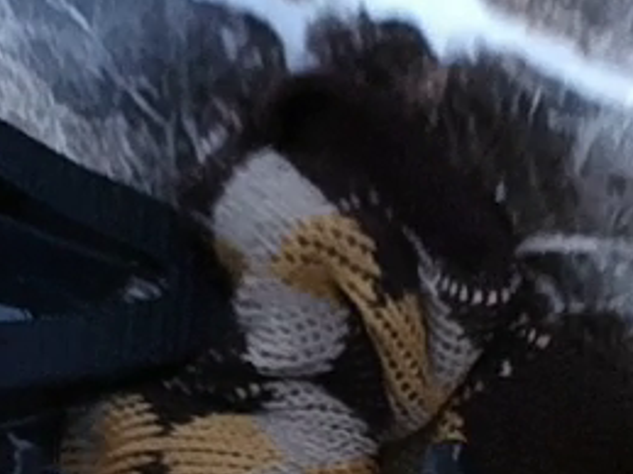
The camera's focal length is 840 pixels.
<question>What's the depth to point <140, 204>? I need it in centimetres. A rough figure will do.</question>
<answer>Close to 12 centimetres.</answer>
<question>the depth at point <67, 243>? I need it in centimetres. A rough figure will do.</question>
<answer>Looks like 12 centimetres.</answer>
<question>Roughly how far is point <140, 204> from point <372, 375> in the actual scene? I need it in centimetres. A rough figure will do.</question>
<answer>Looks like 4 centimetres.</answer>
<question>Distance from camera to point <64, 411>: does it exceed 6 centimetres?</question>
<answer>yes</answer>
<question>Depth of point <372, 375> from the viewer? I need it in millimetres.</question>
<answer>Depth: 106 millimetres.</answer>
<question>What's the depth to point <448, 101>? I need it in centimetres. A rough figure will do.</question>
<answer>I'd estimate 11 centimetres.</answer>
